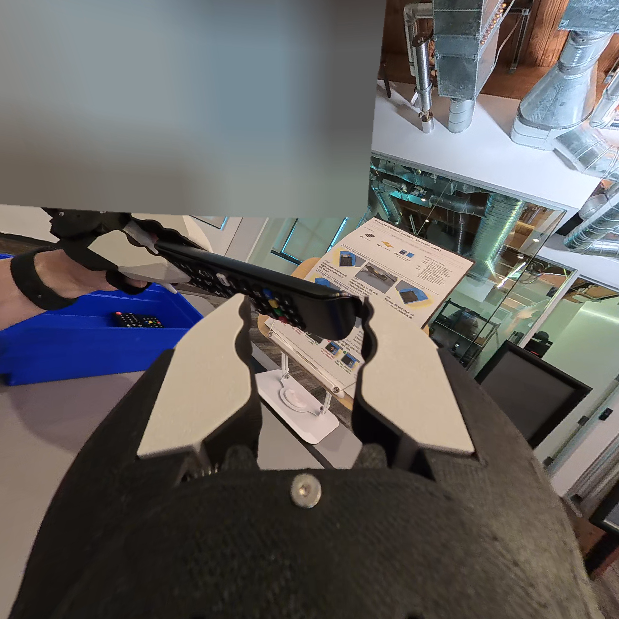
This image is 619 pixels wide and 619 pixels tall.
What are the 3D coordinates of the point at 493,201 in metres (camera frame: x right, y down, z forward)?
(2.405, -1.408, 3.401)

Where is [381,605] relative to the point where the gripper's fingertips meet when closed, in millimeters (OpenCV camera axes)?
(12, 49, -108)

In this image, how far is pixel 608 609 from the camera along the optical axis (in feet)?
5.598

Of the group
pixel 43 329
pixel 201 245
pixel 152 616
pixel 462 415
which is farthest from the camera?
pixel 43 329

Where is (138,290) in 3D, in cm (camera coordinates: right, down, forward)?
(-15.8, -1.7, 24.0)

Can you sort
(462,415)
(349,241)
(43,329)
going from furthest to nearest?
1. (349,241)
2. (43,329)
3. (462,415)

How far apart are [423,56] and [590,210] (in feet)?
7.006

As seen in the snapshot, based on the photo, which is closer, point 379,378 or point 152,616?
point 152,616

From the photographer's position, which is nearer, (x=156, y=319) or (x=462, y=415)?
(x=462, y=415)

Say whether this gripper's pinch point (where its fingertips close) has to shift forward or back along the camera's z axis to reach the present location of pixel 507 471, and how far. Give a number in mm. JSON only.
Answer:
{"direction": "back", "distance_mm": 88}

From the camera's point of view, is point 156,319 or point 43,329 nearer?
point 43,329

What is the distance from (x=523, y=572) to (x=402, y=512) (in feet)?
0.060

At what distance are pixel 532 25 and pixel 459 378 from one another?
11.372ft

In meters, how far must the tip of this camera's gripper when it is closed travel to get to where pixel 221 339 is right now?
0.061

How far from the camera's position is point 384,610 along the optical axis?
3.7 centimetres

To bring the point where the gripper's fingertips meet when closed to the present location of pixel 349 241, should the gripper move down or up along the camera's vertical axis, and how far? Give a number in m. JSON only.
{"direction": "up", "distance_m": 0.167}

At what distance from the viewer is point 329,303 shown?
0.458ft

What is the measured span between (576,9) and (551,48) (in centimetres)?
113.1

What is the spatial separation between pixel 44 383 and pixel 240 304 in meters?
0.435

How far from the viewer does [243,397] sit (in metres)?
0.073

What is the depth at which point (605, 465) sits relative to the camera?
292.5 cm

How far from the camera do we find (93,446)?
0.203 ft

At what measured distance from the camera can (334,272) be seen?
61.5 cm

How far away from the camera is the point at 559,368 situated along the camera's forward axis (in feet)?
11.383

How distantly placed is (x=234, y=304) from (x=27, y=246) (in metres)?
3.034

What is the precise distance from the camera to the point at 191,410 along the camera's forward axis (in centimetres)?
7.0

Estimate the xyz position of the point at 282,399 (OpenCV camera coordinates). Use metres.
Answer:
(-0.063, 0.214, 0.619)
